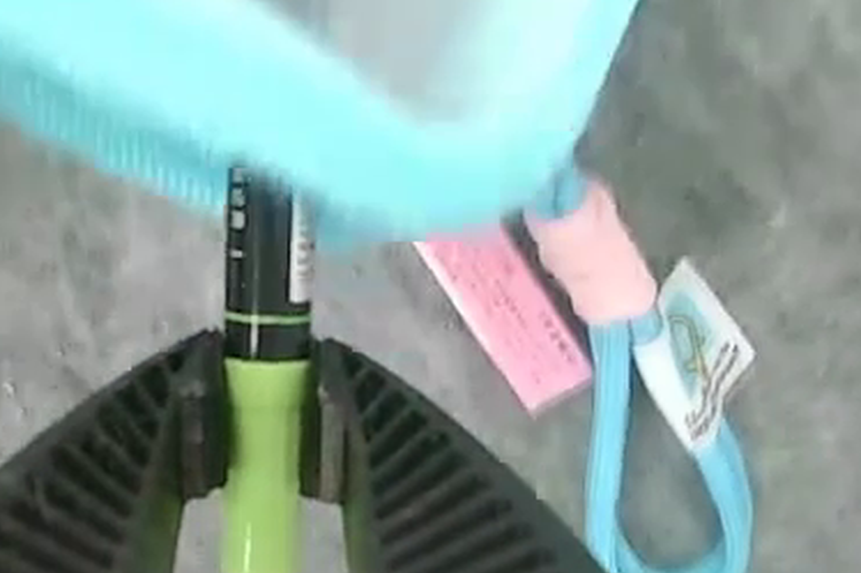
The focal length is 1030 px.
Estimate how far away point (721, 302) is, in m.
0.217
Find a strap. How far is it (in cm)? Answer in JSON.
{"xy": [583, 240], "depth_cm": 19.7}
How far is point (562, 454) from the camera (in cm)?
22.6
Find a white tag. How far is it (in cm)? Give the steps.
Location: (701, 355)
Opposite edges: (649, 387), (735, 322)
Size in the image = sqrt((735 - 649)**2 + (387 - 322)**2) = 108 px
Physical size ~ 2.3 cm
Depth = focal length * physical size / size in the image = 1030 * 2.3 / 108 = 21.9 cm
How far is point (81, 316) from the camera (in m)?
0.217
